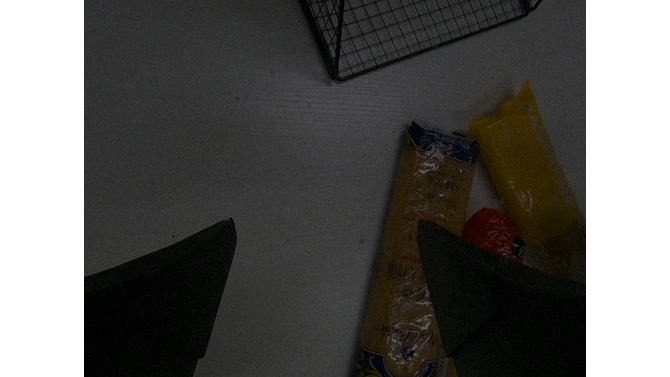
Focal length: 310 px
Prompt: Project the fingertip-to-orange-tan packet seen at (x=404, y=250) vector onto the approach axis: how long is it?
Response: 5.7 cm

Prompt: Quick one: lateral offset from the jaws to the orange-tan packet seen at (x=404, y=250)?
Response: Right by 6.8 cm

